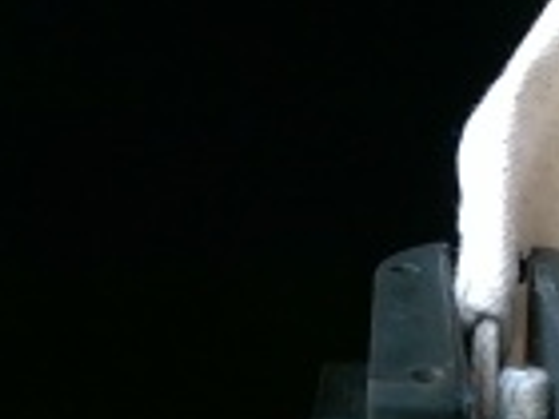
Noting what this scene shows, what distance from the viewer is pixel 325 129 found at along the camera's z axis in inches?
47.29

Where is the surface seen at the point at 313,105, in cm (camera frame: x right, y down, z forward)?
(5.1, -13.9, 119.2)

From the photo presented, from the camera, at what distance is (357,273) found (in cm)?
123.1

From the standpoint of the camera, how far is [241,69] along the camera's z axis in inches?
45.10

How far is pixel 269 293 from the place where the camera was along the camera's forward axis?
46.42 inches

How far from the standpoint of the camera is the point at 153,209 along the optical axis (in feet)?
3.640

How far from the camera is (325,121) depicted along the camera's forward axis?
1.201m

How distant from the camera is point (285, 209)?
1.181 meters

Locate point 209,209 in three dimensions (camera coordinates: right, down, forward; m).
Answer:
(-0.083, 0.002, 1.138)

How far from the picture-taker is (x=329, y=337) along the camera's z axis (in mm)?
1218

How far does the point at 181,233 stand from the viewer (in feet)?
3.692

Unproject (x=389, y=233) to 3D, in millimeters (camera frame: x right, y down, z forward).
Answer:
(162, 35, 1250)
